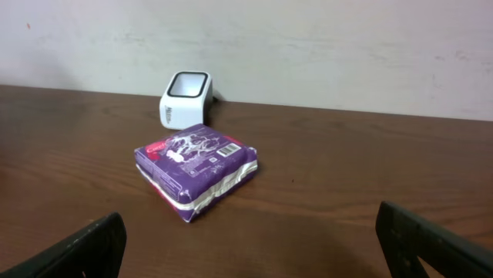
**Question:** What advance is still needed to bring the fingertips level with the white barcode scanner at (186, 103) (meters)? No need to be exact. Leave out the unit.
**Answer:** 0.38

**Question:** Robot, how far are your fingertips from the purple pack at (197, 163) (meters)? No need to be exact. Leave out the unit.
**Answer:** 0.22

**Question:** The gripper must shift which way to line up with the white barcode scanner at (186, 103), left or right?
**Answer:** left

